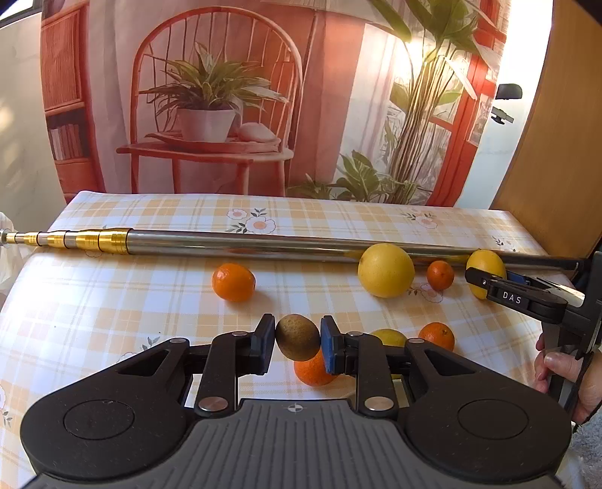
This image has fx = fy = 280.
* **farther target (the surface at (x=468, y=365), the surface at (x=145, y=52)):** The surface at (x=145, y=52)
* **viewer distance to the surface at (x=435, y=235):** 0.398m
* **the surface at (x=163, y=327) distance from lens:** 0.227m
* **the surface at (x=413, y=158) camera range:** 0.653m
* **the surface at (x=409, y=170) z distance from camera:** 0.674m
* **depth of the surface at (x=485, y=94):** 0.516m
